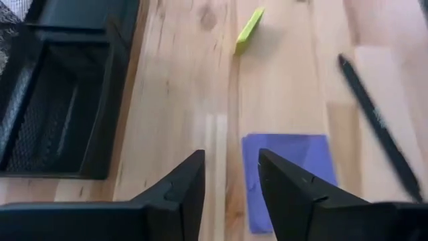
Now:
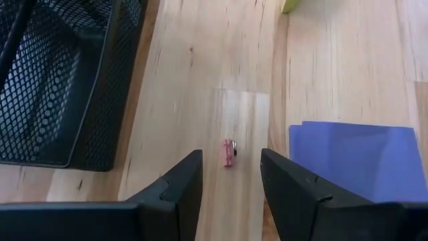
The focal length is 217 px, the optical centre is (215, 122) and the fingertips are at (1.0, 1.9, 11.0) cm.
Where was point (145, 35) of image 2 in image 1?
[130, 72]
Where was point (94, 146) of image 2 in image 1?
[96, 158]
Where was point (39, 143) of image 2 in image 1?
[45, 161]
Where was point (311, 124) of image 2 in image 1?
[256, 135]
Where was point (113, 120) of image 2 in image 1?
[108, 139]
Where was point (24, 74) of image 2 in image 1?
[36, 107]
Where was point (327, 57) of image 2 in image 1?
[267, 86]
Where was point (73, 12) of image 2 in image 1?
[74, 56]
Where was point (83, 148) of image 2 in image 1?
[90, 160]
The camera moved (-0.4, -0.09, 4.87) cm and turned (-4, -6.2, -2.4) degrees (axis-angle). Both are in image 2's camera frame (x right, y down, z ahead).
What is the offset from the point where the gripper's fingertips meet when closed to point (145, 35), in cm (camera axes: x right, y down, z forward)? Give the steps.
Same point in image 1: (130, 72)
Lens distortion: small
Corrected for the turn = (130, 72) rotated by (4, 6.2, 2.4) degrees = (157, 55)
Parallax in y = 55 - 35 = 20 px
Pixels from centre = 55 - 122 = -67 px
Depth = (focal length * move down - pixels from centre * move ahead) / parallax = (217 * (-0.09) - (-67) * 4.87) / 20 = (-19.53 - (-326.29)) / 20 = 306.76 / 20 = 15.3 cm
Right of the camera = (x - centre x) * depth / focal length = (145 - 215) * 15.3 / 217 = -4.9 cm
Down from the camera = (y - centre y) * depth / focal length = (35 - 122) * 15.3 / 217 = -6.1 cm
Offset = (right, down, depth) - fingertips = (-4.9, -6.1, 15.3) - (1.0, 1.9, 11.0) = (-5.9, -8.0, 4.3) cm
Between the fingers? no
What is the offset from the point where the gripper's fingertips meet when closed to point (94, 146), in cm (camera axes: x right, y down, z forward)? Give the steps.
Same point in image 1: (96, 158)
Lens distortion: small
Corrected for the turn = (96, 158) rotated by (4, 6.2, 2.4) degrees = (125, 137)
Parallax in x = 125 - 94 = 31 px
Pixels from centre = 125 - 215 = -90 px
Depth = (focal length * move right - pixels from centre * move ahead) / parallax = (217 * (-0.4) - (-90) * 4.87) / 31 = (-86.8 - (-438.3)) / 31 = 351.5 / 31 = 11.3 cm
Right of the camera = (x - centre x) * depth / focal length = (94 - 215) * 11.3 / 217 = -6.3 cm
Down from the camera = (y - centre y) * depth / focal length = (146 - 122) * 11.3 / 217 = 1.2 cm
Offset = (right, down, depth) - fingertips = (-6.3, 1.2, 11.3) - (1.0, 1.9, 11.0) = (-7.3, -0.7, 0.3) cm
Between the fingers? no
